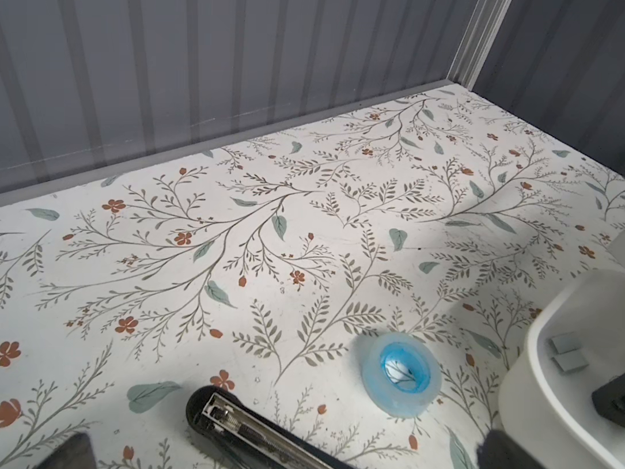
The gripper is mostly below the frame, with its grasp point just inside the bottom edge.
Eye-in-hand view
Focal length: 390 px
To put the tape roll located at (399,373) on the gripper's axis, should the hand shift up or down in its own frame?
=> Down.
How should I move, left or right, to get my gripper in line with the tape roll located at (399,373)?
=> Right.
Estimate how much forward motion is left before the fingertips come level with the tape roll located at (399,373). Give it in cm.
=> Roughly 14 centimetres.
